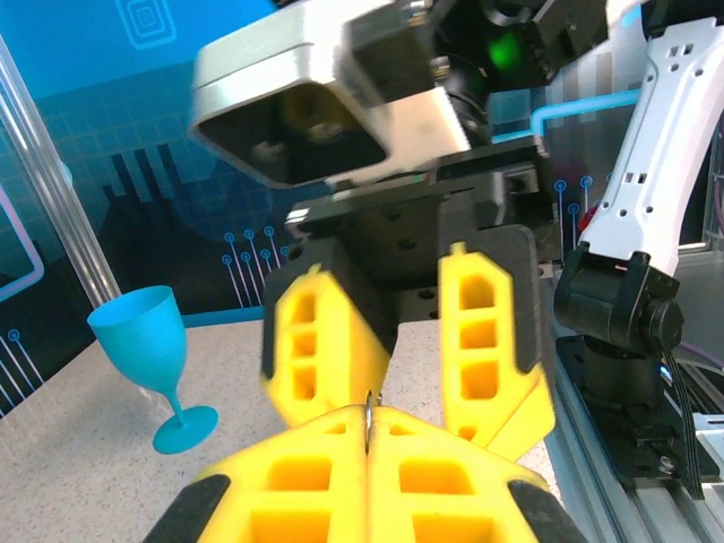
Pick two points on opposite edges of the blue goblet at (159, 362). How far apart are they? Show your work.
Actual span ≈ 18.2 cm
Endpoints: (123, 294), (201, 440)
Apparent span = √((201 − 123)² + (440 − 294)²) = 166 px
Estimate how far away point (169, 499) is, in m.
0.418
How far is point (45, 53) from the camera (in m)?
0.659
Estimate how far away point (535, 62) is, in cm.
20.3
